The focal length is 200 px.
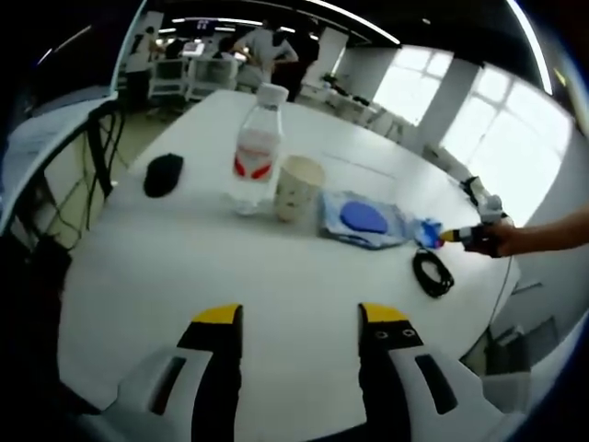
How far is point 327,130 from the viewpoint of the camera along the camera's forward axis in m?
0.735

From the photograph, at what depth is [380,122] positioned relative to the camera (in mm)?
2950

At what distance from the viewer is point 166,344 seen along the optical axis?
12.5cm

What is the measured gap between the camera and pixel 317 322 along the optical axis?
200mm

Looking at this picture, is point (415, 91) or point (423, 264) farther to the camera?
point (415, 91)

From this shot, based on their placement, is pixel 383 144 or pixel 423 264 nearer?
pixel 423 264

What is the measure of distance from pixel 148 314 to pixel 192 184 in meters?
0.212

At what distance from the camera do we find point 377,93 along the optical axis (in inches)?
148.42

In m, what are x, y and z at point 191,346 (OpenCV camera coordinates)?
(-0.048, 0.055, 0.063)

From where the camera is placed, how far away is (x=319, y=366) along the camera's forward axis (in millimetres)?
163

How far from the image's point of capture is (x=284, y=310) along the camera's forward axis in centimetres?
19.9

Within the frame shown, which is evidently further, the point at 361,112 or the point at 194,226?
the point at 361,112

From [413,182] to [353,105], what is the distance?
3.141m

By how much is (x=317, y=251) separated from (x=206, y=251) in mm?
150

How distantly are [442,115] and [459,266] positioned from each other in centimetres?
321.9

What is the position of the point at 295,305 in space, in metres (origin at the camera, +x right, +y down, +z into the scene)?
(-0.005, 0.096, 0.208)

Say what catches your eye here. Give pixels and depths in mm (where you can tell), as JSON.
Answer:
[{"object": "bottle", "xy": [257, 147], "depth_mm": 203}, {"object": "cup", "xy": [298, 187], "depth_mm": 244}, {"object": "packet", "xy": [364, 218], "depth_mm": 353}, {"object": "coiled cable", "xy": [433, 273]}, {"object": "mouse", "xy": [165, 173], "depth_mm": 245}]

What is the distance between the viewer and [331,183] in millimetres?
426
